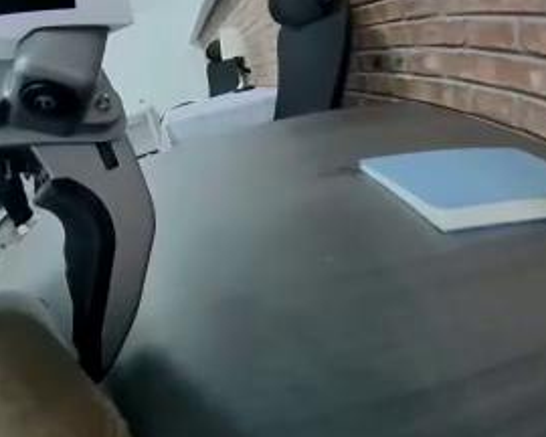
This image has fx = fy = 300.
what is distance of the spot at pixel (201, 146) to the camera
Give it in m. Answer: About 0.620 m
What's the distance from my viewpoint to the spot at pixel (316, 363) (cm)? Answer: About 13.9 cm
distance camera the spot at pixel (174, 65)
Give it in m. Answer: About 3.020 m
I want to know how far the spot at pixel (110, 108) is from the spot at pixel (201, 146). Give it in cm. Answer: About 50.9 cm
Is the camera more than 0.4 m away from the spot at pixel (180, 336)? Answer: No
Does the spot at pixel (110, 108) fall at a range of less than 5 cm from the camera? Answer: No
